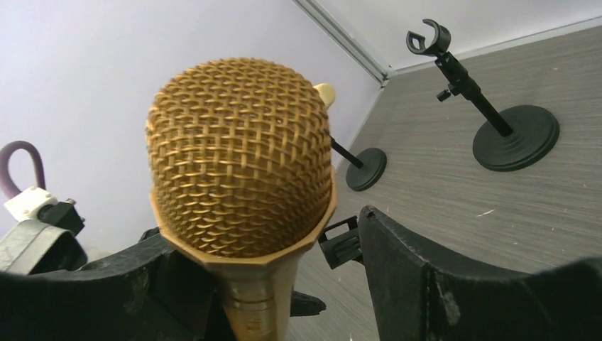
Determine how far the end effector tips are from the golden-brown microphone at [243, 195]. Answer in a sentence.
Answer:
Measured from the fingertips, the golden-brown microphone at [243, 195] is 3.5 inches away.
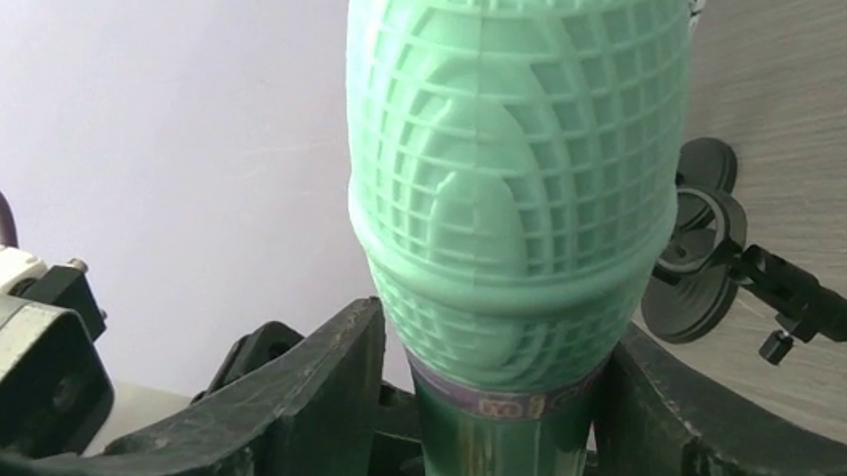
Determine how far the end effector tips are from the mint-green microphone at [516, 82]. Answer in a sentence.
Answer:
Measured from the fingertips, the mint-green microphone at [516, 82] is 3.2 inches away.
